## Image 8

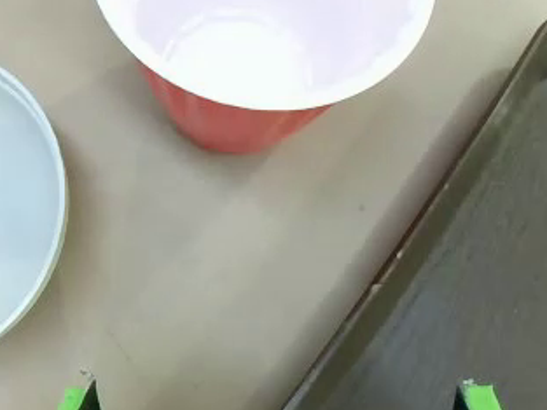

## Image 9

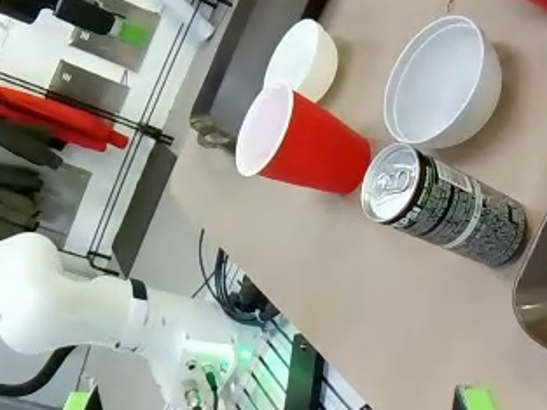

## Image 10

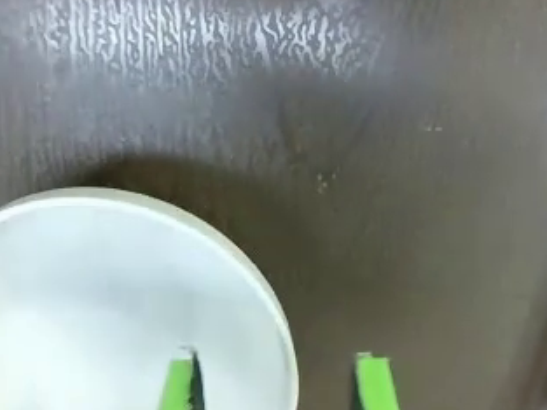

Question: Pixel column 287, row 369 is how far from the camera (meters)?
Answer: 0.160

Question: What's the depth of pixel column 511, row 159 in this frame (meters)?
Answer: 0.213

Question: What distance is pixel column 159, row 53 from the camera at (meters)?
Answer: 0.194

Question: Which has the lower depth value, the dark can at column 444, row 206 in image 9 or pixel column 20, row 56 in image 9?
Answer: dark can at column 444, row 206 in image 9

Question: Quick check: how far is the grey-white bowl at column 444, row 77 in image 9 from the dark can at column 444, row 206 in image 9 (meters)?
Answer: 0.196

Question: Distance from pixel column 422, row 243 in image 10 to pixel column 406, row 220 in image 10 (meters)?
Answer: 0.011

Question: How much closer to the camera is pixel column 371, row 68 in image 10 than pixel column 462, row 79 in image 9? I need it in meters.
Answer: 0.327

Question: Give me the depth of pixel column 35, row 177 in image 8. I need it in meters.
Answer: 0.243

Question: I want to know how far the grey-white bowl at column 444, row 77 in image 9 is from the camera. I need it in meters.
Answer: 0.534

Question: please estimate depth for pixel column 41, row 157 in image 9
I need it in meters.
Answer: 4.176

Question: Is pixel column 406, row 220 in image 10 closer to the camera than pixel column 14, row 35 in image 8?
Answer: yes

